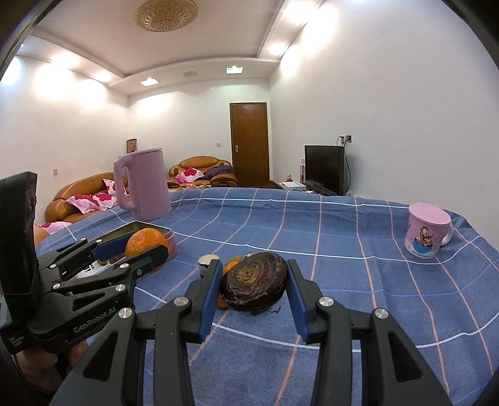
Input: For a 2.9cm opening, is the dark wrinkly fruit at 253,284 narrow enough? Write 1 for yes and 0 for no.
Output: 0
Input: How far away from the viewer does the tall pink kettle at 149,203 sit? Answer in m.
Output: 0.523m.
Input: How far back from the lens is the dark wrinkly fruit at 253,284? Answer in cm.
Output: 9.8cm from the camera.
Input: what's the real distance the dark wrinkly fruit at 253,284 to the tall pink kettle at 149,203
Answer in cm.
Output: It's about 53.1cm.
